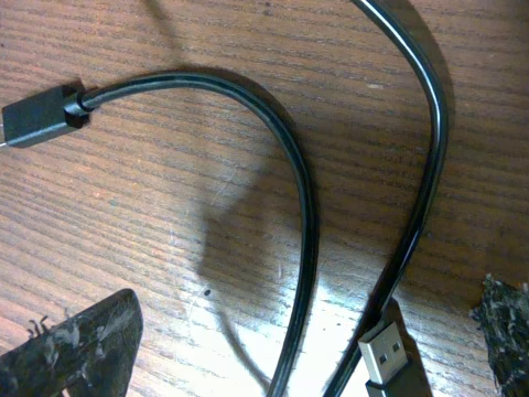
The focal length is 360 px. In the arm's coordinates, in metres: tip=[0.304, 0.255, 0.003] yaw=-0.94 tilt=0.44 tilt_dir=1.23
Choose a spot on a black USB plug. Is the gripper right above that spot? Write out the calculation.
Black USB plug: at (50, 114)
Going straight down, the gripper lands at: (317, 308)
Offset right in the image ≈ -0.086 m
Offset up in the image ≈ 0.060 m
Image right, in the arm's axes = (cos(yaw), sin(yaw)) = (cos(-0.94), sin(-0.94)) = (0.590, -0.808)
Image up, in the arm's axes = (-sin(yaw), cos(yaw)) = (0.808, 0.590)
Move = offset right · image right + offset up · image up = -0.086 · (0.590, -0.808) + 0.060 · (0.808, 0.590) = (-0.002, 0.105) m
New position = tip + move = (0.304, 0.255) + (-0.002, 0.105) = (0.302, 0.360) m
Distance to move = √((-0.002)² + 0.105²) = 0.105 m
Lined up (within 0.02 m)? 0.105 ≥ 0.02, so no
